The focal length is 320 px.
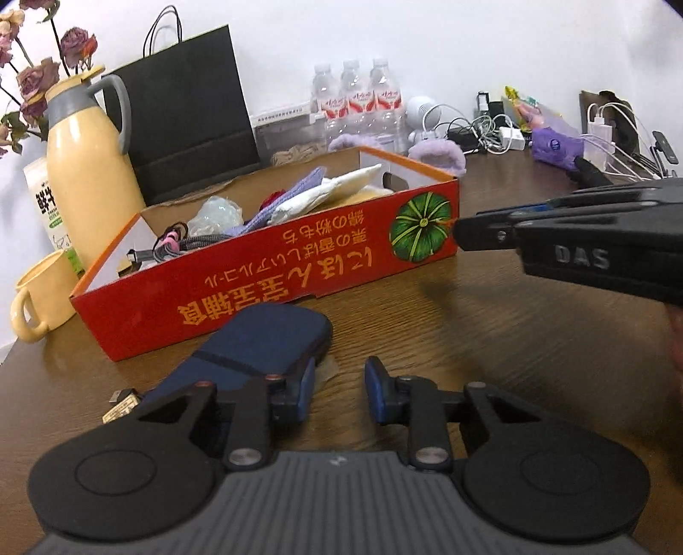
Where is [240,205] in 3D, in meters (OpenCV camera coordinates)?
(-0.135, -0.110, 0.413)

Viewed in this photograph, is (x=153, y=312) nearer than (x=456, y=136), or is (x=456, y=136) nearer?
(x=153, y=312)

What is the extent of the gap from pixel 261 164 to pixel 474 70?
59.3 cm

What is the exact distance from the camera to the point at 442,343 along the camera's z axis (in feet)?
0.63

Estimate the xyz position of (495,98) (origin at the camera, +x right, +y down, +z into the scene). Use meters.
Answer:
(0.420, -0.501, 0.674)

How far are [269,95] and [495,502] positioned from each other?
0.69 meters

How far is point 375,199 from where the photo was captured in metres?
0.22

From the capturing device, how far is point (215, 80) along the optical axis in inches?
16.60

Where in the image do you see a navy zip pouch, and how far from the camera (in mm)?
(256, 342), 177 mm

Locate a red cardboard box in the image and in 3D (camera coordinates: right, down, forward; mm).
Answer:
(273, 273), at (-47, -8, 227)

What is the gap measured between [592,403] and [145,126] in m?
0.67

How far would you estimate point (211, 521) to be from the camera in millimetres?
39

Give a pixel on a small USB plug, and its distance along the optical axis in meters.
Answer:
[124,404], 0.163 meters

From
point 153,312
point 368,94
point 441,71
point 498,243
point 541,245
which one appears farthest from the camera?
point 441,71

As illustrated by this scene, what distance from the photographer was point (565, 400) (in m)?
0.14

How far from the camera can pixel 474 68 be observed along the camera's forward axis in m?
0.62

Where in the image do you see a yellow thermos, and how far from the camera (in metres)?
(86, 171), 0.311 metres

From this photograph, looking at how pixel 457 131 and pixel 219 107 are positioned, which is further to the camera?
pixel 457 131

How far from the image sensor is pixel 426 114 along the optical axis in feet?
1.91

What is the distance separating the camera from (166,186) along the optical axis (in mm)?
491

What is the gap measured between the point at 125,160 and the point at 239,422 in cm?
46.8
